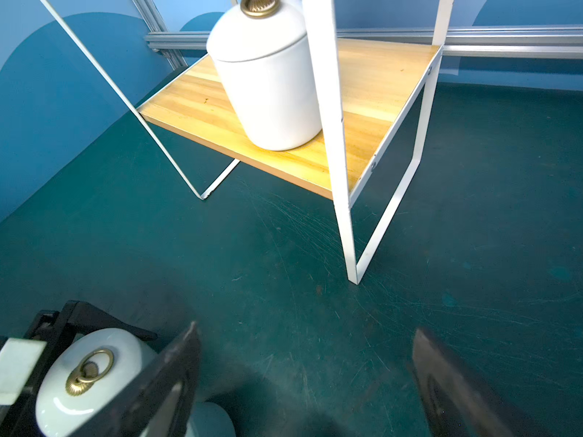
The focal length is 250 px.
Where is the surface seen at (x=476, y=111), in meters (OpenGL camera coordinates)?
(0.314, 0.170, -0.399)

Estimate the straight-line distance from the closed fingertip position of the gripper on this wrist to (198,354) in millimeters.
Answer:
43

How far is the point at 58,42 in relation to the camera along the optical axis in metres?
0.553

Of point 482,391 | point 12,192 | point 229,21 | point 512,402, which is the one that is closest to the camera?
point 482,391

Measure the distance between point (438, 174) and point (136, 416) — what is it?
0.398 metres

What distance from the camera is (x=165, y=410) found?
3.43 inches

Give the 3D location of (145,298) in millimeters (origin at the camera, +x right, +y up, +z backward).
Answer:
(-203, -104, -355)

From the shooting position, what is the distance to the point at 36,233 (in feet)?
1.607

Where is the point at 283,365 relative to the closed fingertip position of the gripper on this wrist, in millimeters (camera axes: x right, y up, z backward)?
(-12, -101, -175)

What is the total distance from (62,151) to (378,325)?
767mm

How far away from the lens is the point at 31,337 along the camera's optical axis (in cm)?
22.4

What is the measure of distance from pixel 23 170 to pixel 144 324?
0.501m

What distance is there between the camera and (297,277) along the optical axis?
0.320m

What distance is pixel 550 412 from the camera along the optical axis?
0.669 feet

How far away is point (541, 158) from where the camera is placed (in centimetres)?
32.5

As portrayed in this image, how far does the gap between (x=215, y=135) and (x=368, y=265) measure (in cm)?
22.5

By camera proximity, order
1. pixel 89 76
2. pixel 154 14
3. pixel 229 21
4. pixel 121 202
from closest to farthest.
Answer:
1. pixel 229 21
2. pixel 121 202
3. pixel 89 76
4. pixel 154 14

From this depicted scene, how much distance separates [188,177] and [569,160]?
1.949ft

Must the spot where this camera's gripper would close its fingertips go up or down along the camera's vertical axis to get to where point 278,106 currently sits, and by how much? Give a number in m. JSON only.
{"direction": "up", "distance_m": 0.121}

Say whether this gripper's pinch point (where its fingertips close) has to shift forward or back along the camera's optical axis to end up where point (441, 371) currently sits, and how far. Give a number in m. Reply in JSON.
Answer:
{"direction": "back", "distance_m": 0.025}

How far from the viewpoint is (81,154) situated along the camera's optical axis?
615 mm

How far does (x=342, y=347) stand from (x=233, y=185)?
0.296 m

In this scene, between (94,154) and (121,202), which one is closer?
(121,202)

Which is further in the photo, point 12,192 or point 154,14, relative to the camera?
point 154,14

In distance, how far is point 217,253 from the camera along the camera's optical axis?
0.368 metres

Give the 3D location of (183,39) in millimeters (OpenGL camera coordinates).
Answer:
(-289, 448, -652)
